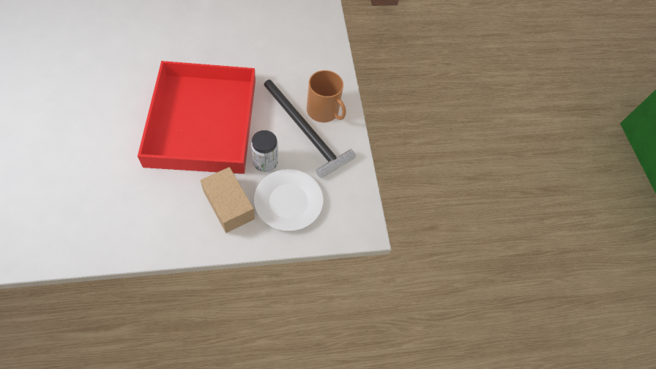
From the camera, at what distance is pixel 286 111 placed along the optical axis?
4.227 feet

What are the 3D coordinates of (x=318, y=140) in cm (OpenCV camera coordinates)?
(-2.6, -11.3, 123.8)

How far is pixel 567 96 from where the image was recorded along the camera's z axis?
226.1 centimetres

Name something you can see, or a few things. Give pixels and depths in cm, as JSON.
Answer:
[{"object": "mug", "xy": [323, 104], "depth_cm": 123.0}, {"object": "hammer", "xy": [311, 134], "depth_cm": 124.7}, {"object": "bin", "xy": [198, 118], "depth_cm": 126.4}, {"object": "jar", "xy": [264, 151], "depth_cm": 112.2}]

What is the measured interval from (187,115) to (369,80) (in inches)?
44.14

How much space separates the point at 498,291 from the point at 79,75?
1.543 meters

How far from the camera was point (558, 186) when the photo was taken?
6.587 ft

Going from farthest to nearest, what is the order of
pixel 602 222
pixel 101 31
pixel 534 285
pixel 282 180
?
pixel 602 222, pixel 534 285, pixel 101 31, pixel 282 180

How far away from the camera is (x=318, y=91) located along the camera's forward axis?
1.316 metres

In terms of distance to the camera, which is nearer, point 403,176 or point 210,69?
point 210,69

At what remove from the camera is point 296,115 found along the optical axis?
1.271m

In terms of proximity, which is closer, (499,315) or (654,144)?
(499,315)

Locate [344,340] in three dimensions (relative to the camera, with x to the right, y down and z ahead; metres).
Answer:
(0.056, 0.530, 1.620)

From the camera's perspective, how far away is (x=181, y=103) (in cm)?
128.1

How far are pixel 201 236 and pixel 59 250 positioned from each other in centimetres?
30.8

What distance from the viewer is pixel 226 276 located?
168.9cm

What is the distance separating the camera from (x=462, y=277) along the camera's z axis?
177.0cm

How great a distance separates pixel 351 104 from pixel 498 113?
1096mm
